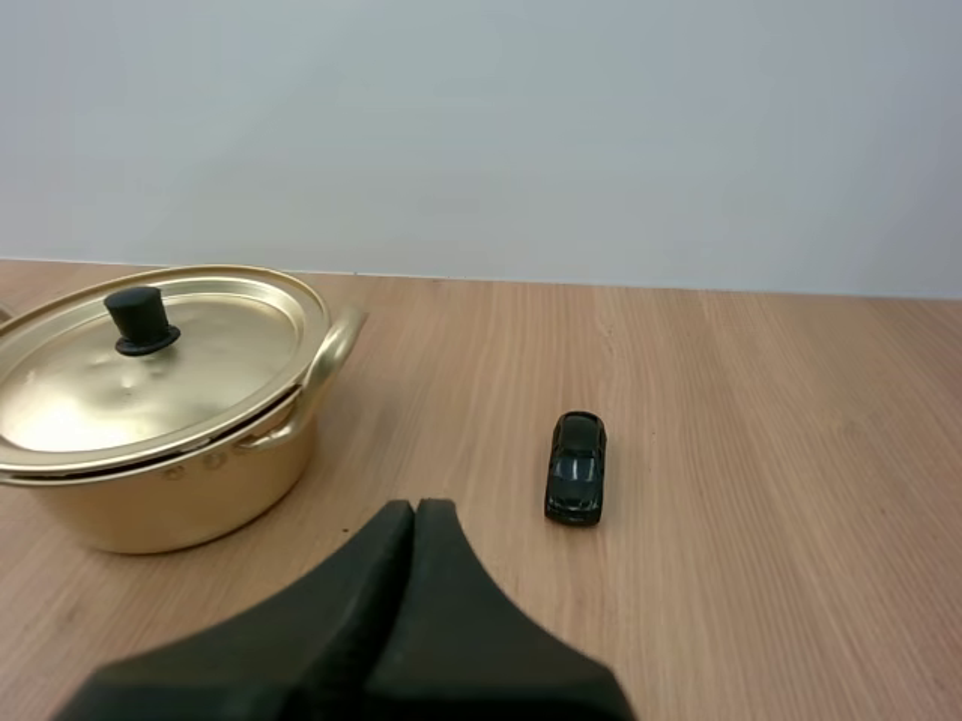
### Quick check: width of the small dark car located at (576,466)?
26mm.

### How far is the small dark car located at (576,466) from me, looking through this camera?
283mm.

